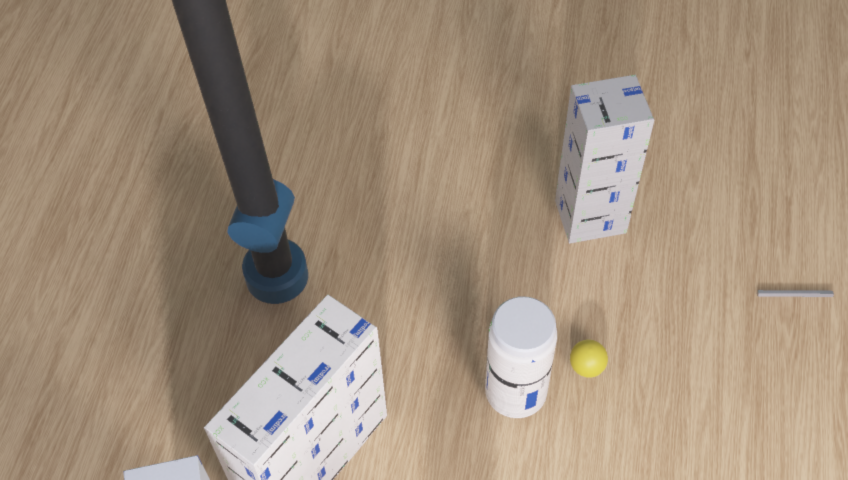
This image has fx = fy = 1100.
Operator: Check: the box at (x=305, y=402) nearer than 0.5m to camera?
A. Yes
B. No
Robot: B.
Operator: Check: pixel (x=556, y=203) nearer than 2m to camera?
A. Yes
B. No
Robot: A.
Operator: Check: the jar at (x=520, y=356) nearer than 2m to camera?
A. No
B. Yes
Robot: B.
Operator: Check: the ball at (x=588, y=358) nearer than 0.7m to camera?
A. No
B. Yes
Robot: A.
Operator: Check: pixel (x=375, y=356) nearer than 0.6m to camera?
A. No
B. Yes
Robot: A.
